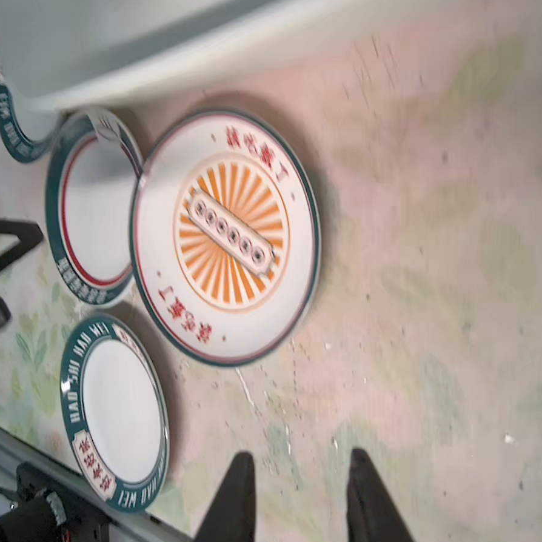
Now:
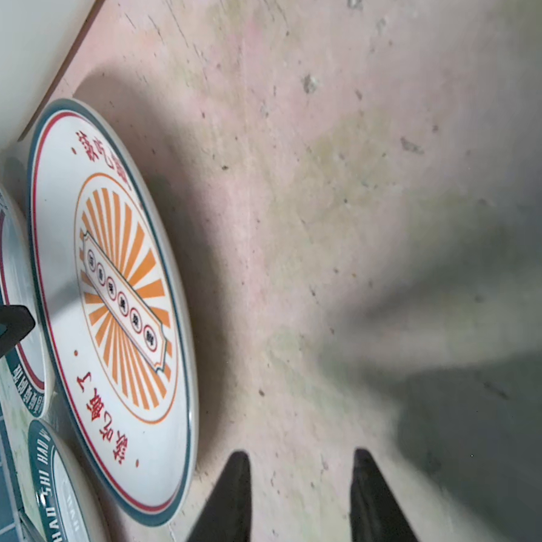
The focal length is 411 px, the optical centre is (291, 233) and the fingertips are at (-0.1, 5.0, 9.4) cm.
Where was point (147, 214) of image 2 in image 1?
[306, 186]
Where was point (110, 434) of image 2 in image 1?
[191, 325]
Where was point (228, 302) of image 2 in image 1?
[351, 244]
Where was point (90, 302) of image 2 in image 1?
[187, 236]
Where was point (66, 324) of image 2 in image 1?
[154, 251]
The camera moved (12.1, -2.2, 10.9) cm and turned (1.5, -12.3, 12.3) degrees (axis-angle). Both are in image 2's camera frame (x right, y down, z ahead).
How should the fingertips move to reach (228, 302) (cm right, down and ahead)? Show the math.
In image 1: (351, 244)
Lens distortion: small
Corrected for the turn = (351, 244) rotated by (-1.5, 12.3, -12.3) degrees = (447, 232)
Parallax in x = 447 − 228 = 219 px
Pixels from centre = 447 − 291 = 156 px
Depth = (focal length × move right − pixels from centre × move ahead) / parallax = (411 × 12.1 − 156 × 10.9) / 219 = (4973.1 − 1700.4) / 219 = 3272.7 / 219 = 14.9 cm
Right of the camera ≈ -2.3 cm
Down from the camera ≈ 2.3 cm
Offset = (right, down, depth) − fingertips = (-2.3, 2.3, 14.9) − (-0.1, 5.0, 9.4) = (-2.2, -2.7, 5.5) cm
Is that point where the fingertips would close? no
